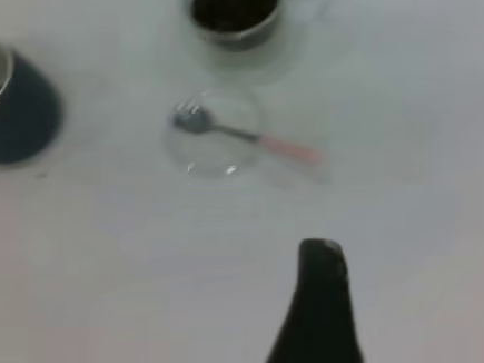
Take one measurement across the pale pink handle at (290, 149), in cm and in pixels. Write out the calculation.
Real size ≈ 5.3 cm
Endpoints: (258, 139), (321, 159)
Size in pixels = sqrt((321 - 258)^2 + (159 - 139)^2) = 66 px
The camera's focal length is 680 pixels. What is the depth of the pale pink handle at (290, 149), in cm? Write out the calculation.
Depth = focal length * real size / size in pixels = 680 * 5.3 / 66 = 54.6 cm
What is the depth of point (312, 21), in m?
0.596
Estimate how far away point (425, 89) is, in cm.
54.7
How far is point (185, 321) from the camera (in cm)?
49.7
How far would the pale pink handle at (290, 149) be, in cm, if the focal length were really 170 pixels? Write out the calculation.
Depth = focal length * real size / size in pixels = 170 * 5.3 / 66 = 13.7 cm
